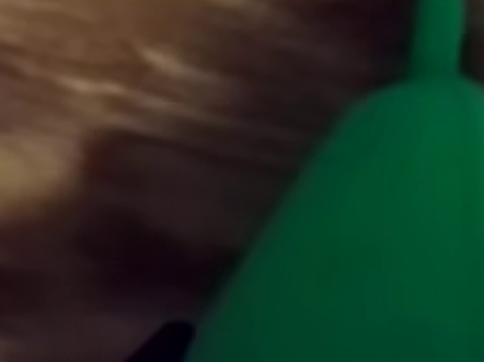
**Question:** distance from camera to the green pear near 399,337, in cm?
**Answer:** About 8.9cm

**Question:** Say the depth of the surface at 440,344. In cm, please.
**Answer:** About 8.8cm

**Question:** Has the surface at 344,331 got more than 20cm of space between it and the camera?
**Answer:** No

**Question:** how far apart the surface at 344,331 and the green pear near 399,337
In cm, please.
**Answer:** About 0.6cm

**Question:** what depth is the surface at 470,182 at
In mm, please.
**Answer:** About 95mm

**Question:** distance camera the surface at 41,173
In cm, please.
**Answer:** About 13.9cm

